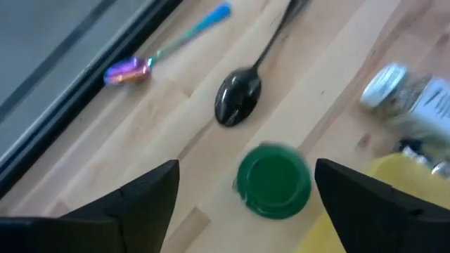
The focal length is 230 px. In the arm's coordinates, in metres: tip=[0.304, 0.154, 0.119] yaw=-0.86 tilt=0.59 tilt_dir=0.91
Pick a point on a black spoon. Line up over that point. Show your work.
Black spoon: at (238, 98)
Spot straight below the gripper: (250, 171)
Offset right in the image ≈ -0.015 m
Offset up in the image ≈ 0.080 m
Image right, in the arm's axes = (cos(yaw), sin(yaw)) = (cos(-0.86), sin(-0.86)) = (0.652, -0.758)
Image up, in the arm's axes = (-sin(yaw), cos(yaw)) = (0.758, 0.652)
Move = offset right * image right + offset up * image up = -0.015 * (0.652, -0.758) + 0.080 * (0.758, 0.652) = (0.051, 0.064) m
Target = tip + move = (0.304, 0.154) + (0.051, 0.064) = (0.355, 0.218) m
Distance to move = sqrt(0.051^2 + 0.064^2) = 0.082 m
Lined up already (within 0.02 m)? 0.082 >= 0.02, so no
